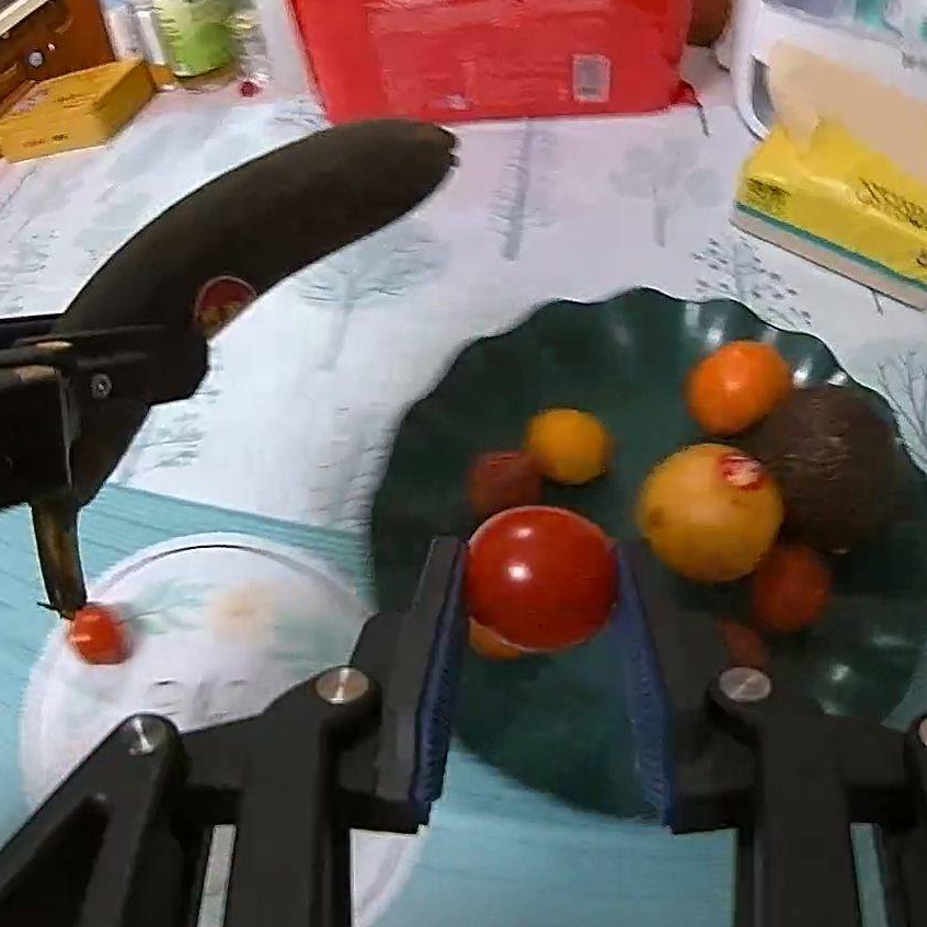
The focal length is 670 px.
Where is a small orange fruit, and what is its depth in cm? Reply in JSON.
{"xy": [741, 382], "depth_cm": 27.7}
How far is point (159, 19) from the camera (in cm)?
50.0
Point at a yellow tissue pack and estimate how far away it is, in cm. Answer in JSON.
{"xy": [850, 184], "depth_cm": 34.0}
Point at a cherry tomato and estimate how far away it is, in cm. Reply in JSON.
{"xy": [539, 570], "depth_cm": 11.0}
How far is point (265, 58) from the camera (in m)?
0.542
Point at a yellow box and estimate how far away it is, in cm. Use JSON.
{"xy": [77, 111], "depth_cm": 49.9}
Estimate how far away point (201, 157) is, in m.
0.488
